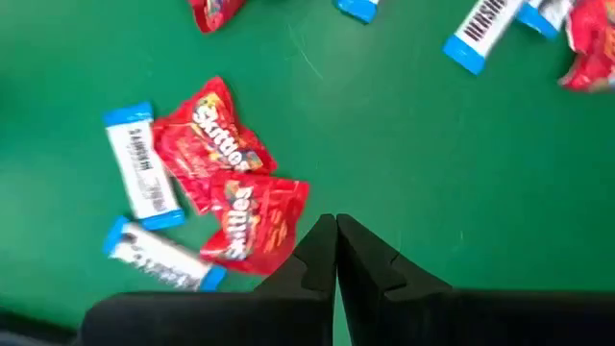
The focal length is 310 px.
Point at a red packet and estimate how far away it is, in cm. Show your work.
Position in the image: (259, 201)
Endpoints: (246, 271), (261, 176)
Span in pixels = √((261 - 246)² + (271 - 176)²) = 96 px
Real span ≈ 7.8 cm
Distance = focal length × real span / span in pixels = 310 × 7.8 / 96 = 25.2 cm
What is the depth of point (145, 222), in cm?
23.9
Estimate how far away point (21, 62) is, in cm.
22.6
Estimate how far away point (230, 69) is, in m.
0.235
